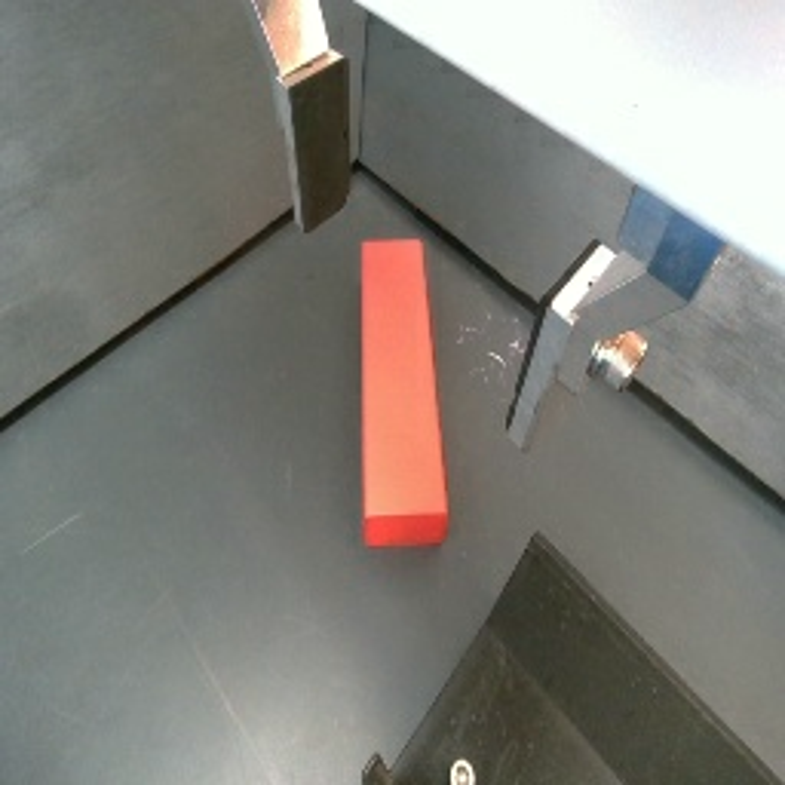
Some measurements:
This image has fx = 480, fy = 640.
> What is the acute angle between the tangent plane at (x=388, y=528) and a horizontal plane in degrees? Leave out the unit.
84
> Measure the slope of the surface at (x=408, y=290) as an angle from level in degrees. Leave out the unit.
1
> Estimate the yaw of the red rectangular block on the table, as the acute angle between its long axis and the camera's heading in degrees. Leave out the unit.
4
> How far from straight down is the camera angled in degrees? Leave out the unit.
38
